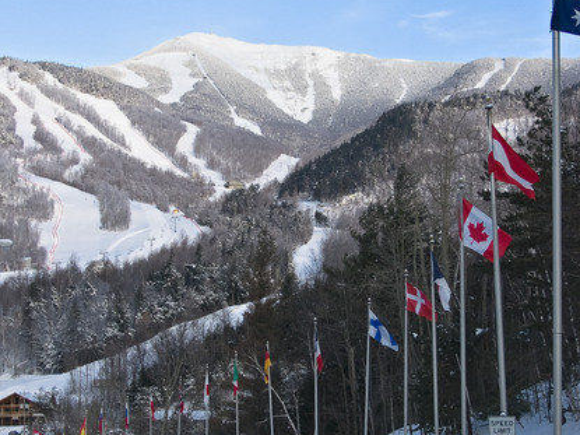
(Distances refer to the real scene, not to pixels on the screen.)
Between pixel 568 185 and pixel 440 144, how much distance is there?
22.6 ft

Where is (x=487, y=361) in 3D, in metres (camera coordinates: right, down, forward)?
(8.77, 6.45, 42.53)

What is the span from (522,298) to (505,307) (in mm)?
4047

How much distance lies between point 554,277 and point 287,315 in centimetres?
5204

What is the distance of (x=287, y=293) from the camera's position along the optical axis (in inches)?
2875

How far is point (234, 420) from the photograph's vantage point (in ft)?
211

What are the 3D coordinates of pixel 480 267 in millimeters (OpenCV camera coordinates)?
(9143, 2446, 46042)

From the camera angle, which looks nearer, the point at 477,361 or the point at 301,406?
the point at 477,361

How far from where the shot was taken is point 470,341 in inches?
1696

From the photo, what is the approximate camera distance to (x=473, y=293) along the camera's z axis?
181 feet

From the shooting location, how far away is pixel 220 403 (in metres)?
67.8

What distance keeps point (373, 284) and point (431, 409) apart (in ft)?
20.6

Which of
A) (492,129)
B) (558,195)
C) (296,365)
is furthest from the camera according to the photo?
(296,365)

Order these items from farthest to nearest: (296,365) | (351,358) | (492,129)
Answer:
1. (296,365)
2. (351,358)
3. (492,129)

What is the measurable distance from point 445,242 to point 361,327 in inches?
693

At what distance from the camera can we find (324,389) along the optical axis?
61437mm

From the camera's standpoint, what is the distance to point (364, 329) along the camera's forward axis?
56.6 meters

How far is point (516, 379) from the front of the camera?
42227mm

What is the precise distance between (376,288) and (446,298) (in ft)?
88.5

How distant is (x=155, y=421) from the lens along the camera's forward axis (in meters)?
78.1

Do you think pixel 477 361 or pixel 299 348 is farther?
pixel 299 348

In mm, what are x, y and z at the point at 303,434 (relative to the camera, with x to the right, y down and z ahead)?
(930, 14630, 62873)
